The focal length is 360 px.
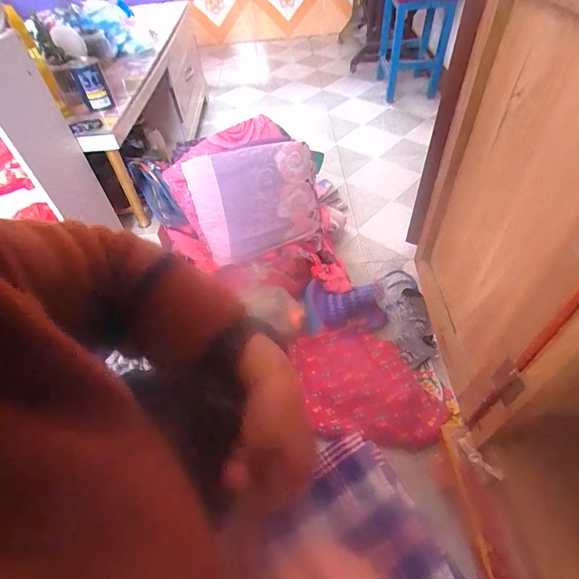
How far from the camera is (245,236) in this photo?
3.339 ft

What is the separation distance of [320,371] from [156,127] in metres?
1.201

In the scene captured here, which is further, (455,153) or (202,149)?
(202,149)

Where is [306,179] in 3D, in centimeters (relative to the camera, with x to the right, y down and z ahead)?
(4.8, -31.1, 101.0)

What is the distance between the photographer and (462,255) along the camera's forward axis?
64.8cm

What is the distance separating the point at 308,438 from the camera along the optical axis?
0.325 meters

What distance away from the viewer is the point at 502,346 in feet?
1.591

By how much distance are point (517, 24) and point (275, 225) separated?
0.674 metres

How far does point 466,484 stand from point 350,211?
959 mm

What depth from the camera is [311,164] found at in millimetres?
1023

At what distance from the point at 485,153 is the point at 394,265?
564 mm

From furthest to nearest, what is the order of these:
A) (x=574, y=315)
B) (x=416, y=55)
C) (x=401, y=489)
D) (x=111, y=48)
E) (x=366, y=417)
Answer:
1. (x=416, y=55)
2. (x=111, y=48)
3. (x=366, y=417)
4. (x=401, y=489)
5. (x=574, y=315)

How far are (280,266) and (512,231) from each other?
63.9cm

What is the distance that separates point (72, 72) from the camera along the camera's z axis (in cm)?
84.5

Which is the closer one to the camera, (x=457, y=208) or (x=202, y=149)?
(x=457, y=208)

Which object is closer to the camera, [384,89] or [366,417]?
[366,417]

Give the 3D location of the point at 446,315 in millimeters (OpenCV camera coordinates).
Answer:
(311, 51, 709)

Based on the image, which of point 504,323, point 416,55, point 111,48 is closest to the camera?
point 504,323

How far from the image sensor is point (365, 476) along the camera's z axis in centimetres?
70.4

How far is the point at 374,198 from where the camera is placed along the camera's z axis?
134.0cm

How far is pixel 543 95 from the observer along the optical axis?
0.415m

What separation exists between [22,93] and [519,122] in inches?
35.21

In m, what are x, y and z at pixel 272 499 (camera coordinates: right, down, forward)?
(-0.015, 0.193, 0.328)
